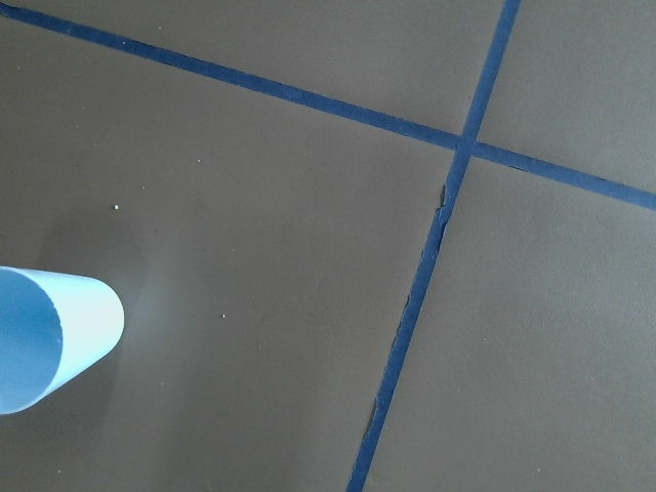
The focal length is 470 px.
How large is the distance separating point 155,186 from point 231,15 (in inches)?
4.96

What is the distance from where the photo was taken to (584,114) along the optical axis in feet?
1.000

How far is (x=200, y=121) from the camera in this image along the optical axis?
32.1 cm

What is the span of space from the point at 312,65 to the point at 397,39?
58 millimetres

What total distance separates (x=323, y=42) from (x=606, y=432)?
31.3 cm

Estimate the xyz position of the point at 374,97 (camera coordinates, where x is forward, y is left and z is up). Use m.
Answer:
(0.314, -0.030, 0.097)

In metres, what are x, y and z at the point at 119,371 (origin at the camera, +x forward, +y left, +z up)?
(0.324, 0.143, -0.087)

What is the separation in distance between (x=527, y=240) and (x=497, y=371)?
8.7cm

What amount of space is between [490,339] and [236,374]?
16.9 cm

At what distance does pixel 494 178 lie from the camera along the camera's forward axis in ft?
1.012

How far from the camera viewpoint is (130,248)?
32.4 cm

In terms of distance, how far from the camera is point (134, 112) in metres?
0.324

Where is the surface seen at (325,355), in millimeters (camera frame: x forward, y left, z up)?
(315, 3, -74)

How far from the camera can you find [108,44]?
1.068ft

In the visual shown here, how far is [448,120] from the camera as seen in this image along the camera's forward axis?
31.1 cm

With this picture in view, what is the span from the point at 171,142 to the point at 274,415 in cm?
19.7

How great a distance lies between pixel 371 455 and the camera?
1.025 feet

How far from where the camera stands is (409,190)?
312 millimetres
